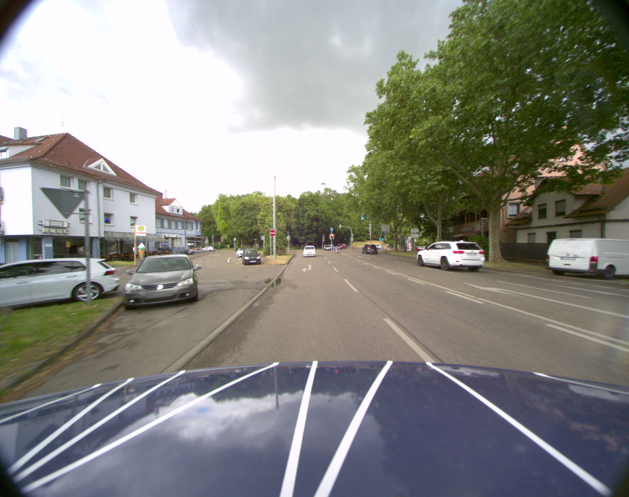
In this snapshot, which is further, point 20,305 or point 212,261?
point 212,261

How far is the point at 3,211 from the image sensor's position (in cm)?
1984

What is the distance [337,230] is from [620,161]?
63.7m

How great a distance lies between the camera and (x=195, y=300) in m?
6.55

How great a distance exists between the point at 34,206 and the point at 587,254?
36296mm

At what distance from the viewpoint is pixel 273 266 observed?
1904 cm

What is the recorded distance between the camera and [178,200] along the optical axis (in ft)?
142

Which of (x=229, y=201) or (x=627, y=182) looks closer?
(x=627, y=182)

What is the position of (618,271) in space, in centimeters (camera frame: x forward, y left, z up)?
(1009, -1383, -96)

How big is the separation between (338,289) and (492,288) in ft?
17.9

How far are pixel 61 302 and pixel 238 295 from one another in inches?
198

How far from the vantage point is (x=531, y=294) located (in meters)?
6.99

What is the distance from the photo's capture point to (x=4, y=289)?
5948 mm

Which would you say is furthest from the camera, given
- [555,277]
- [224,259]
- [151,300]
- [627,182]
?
[224,259]

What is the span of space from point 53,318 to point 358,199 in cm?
4119

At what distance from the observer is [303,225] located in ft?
216

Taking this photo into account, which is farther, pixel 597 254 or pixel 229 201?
pixel 229 201

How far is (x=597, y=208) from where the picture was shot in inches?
619

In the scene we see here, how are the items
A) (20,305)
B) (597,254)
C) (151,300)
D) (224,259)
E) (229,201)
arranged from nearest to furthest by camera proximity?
(151,300) → (20,305) → (597,254) → (224,259) → (229,201)

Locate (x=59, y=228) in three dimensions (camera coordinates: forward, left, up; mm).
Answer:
(19430, 22565, 1936)

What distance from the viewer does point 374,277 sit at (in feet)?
36.6

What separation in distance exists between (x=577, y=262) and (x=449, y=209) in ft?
60.7

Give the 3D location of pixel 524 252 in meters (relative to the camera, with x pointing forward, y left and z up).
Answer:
(20.46, -19.33, -0.16)
